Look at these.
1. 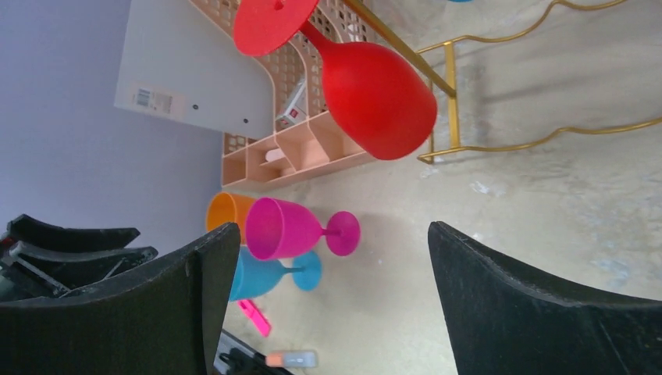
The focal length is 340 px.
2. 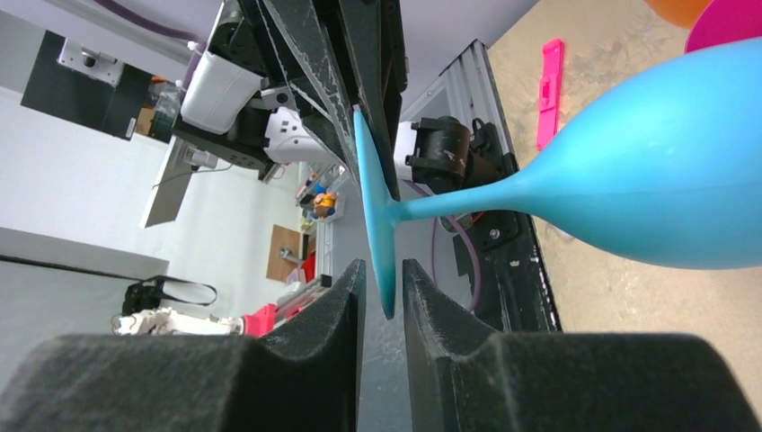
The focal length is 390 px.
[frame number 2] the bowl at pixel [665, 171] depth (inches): 4
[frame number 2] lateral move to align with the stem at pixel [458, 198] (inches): 1 to the right
